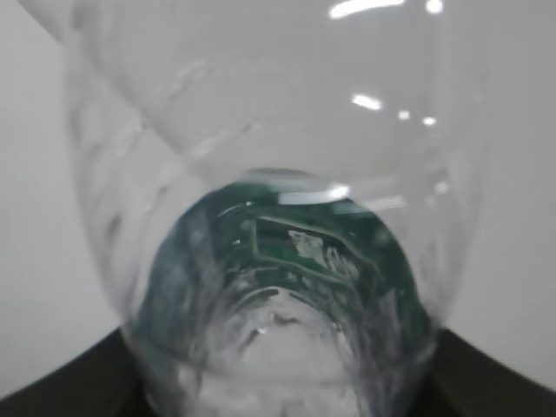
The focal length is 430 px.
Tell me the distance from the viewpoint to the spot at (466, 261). 452 millimetres
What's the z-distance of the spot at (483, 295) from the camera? 455 millimetres
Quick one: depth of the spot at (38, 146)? 382 millimetres
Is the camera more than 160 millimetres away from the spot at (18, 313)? Yes
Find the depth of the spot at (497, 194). 420 millimetres
